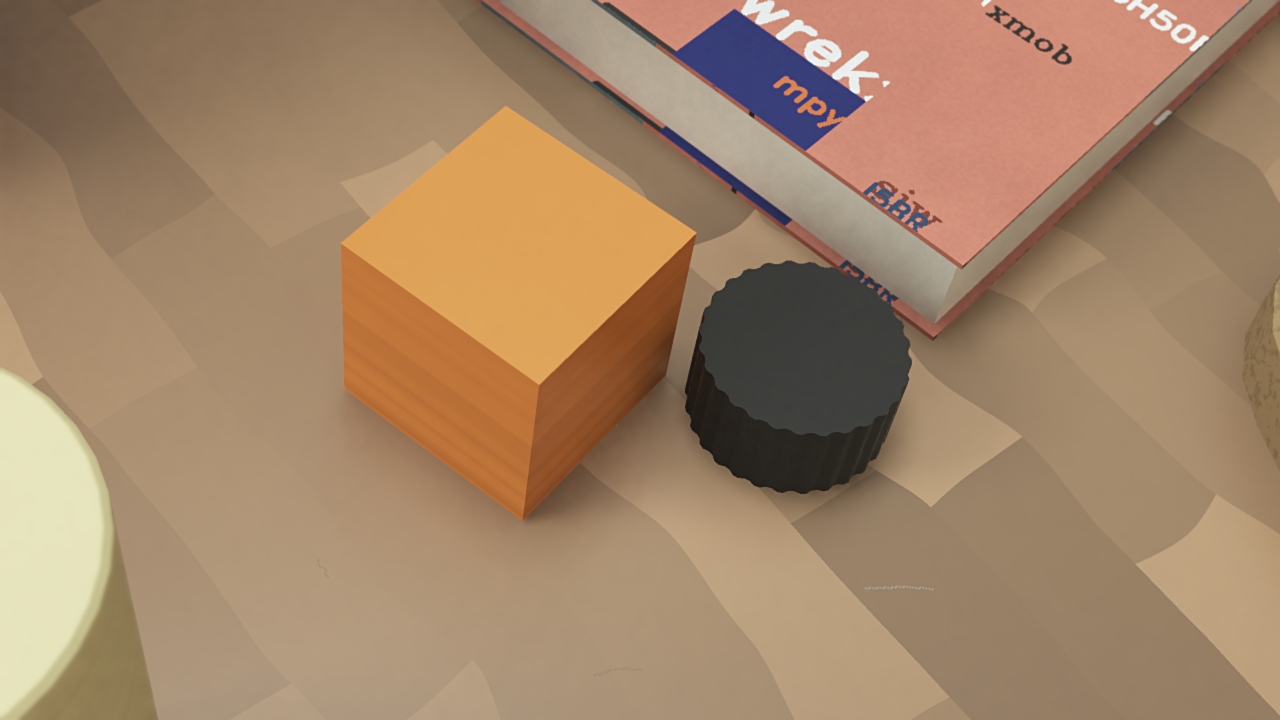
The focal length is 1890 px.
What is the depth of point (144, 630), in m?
0.249
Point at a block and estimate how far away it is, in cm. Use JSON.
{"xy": [511, 308], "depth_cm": 24.4}
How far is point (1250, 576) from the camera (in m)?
0.273
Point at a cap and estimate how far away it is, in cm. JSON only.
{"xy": [796, 376], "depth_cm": 26.6}
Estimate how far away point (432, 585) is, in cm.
25.7
